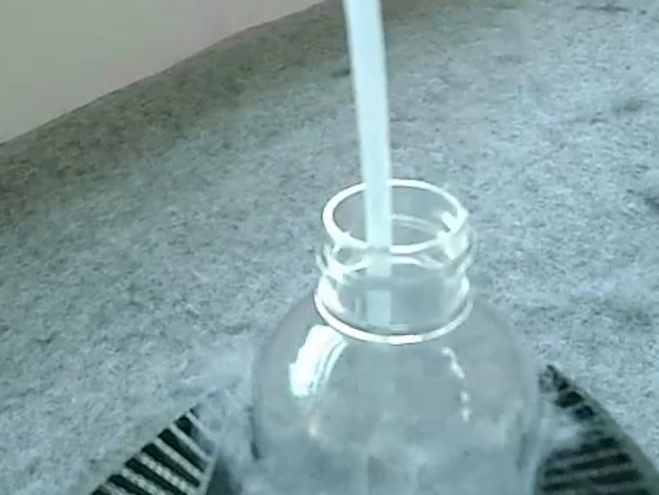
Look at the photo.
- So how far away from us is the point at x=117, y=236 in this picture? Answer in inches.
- about 14.5 inches
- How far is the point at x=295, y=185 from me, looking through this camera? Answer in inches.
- about 15.6 inches
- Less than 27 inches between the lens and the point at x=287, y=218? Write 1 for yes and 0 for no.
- 1
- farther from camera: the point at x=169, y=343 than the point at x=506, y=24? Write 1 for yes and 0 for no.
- 0
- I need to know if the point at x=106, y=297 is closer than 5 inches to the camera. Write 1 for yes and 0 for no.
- 0
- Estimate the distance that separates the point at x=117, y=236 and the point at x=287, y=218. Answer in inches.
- about 3.6 inches
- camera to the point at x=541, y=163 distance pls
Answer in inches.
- about 15.6 inches
